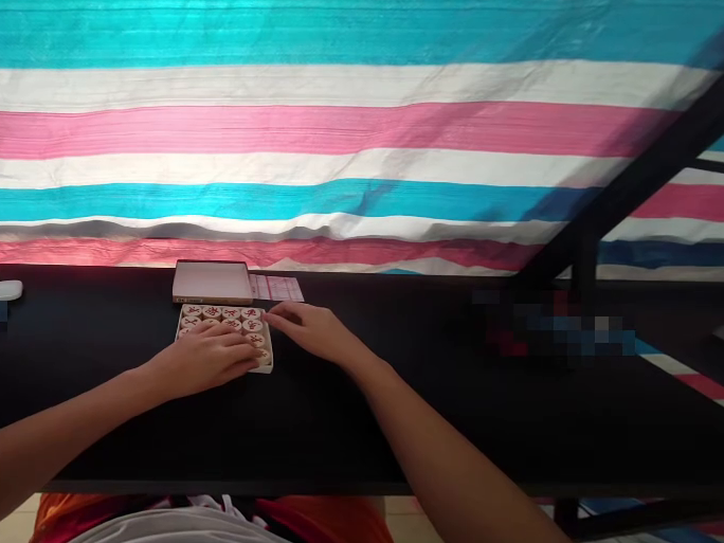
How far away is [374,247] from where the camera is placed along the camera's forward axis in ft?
2.162

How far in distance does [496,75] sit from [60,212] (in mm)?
609

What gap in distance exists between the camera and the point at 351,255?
2.166ft

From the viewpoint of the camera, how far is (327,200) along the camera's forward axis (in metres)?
0.558

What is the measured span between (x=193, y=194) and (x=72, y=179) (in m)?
0.174

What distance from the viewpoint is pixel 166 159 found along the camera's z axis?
15.13 inches

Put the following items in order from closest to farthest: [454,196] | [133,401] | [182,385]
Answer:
[133,401]
[182,385]
[454,196]

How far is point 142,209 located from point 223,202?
0.126 m

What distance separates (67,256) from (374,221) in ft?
1.715

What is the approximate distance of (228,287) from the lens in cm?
50.4

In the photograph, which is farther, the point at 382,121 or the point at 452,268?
the point at 452,268

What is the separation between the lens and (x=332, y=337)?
424 mm

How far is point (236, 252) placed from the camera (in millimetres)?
552

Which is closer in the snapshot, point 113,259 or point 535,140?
point 113,259

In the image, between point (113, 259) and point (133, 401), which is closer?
point (133, 401)

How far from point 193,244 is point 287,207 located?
17.3 centimetres

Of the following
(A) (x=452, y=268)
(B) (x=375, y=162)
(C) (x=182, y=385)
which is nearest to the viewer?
(C) (x=182, y=385)

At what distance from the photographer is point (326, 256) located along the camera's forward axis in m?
0.639

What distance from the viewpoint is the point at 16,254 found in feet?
1.294

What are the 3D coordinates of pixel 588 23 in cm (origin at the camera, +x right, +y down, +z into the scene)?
(21.6, -35.0, 49.7)

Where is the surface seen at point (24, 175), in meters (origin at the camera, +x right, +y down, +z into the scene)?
(-0.404, -0.166, 0.294)

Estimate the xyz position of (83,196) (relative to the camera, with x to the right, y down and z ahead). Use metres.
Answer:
(-0.362, -0.141, 0.362)

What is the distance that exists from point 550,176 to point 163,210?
0.543 m
